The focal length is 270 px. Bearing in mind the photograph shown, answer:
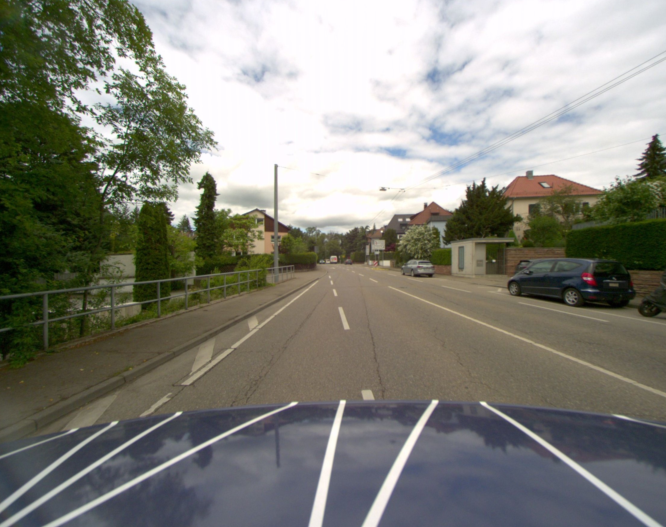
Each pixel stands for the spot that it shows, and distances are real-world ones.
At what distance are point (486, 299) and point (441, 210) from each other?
43513mm

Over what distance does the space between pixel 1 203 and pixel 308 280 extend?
17.1 m

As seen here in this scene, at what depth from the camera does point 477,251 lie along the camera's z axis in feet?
67.6

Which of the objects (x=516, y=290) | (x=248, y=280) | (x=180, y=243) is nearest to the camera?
(x=516, y=290)

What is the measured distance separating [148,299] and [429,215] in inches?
1824

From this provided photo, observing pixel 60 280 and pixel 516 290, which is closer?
pixel 60 280

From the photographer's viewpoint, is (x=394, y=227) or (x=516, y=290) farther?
(x=394, y=227)

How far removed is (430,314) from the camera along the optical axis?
7929 mm

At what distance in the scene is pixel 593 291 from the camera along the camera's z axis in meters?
7.98

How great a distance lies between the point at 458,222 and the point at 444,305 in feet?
79.0

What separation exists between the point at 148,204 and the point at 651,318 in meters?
13.0

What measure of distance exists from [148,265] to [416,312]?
47.6ft

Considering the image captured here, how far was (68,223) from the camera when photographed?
5217 mm

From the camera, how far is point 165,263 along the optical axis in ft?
51.9

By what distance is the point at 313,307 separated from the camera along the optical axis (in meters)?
10.1

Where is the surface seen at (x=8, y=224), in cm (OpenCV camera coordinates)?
(-468, -57, 416)

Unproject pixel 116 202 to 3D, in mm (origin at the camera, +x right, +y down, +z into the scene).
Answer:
(-4968, -1407, 6524)

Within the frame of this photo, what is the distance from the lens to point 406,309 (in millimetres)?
8865

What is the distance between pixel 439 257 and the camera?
25860mm

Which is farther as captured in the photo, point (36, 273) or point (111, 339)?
point (111, 339)

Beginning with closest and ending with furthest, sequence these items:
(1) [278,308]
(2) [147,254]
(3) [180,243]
(1) [278,308] → (2) [147,254] → (3) [180,243]

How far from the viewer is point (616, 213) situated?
11223mm

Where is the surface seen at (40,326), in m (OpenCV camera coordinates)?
(-4.83, 1.04, 4.72)
